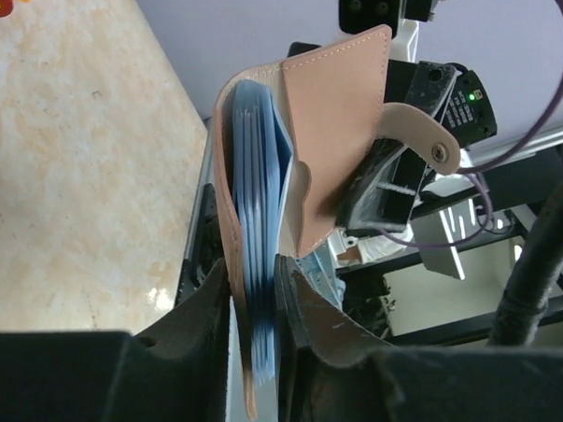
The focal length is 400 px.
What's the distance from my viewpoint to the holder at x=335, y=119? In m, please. Maybe 0.169 m.
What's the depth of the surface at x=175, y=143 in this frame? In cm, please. The surface at x=175, y=143 sits about 56.3 cm away.
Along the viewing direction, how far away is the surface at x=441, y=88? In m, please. That's 0.239 m.
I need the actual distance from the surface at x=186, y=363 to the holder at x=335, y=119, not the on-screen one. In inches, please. Best guess: 5.1 in.
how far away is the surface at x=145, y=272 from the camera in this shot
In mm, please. Roughly 389 mm from the viewpoint.
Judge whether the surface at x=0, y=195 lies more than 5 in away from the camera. yes
